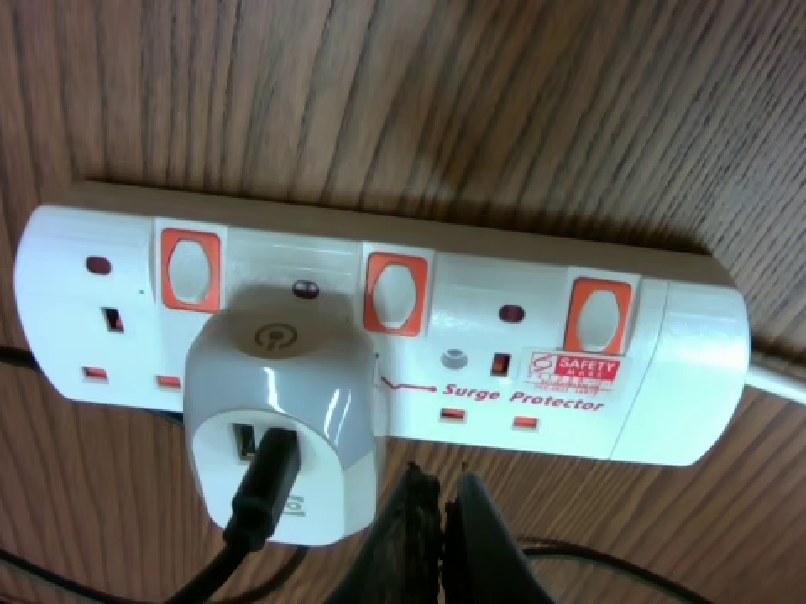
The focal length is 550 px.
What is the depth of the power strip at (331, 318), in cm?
14.7
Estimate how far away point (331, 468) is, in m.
0.128
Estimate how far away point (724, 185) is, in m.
0.146
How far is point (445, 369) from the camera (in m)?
0.152
